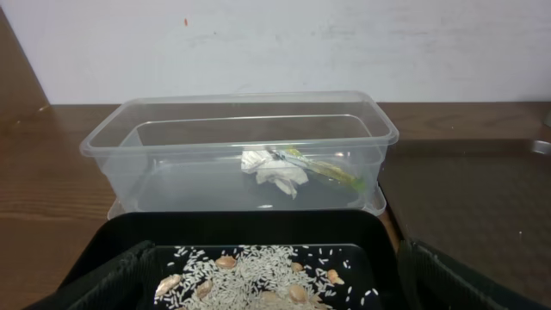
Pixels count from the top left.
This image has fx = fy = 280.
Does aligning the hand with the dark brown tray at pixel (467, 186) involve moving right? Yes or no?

yes

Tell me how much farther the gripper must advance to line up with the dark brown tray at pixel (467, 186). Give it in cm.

Measured along the approach axis, the fingertips are short of the dark brown tray at pixel (467, 186) by 23.5 cm.

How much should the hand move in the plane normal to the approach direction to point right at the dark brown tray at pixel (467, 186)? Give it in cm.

The alignment correction needed for the dark brown tray at pixel (467, 186) in the gripper's own frame is 24.6 cm right and 12.1 cm down.

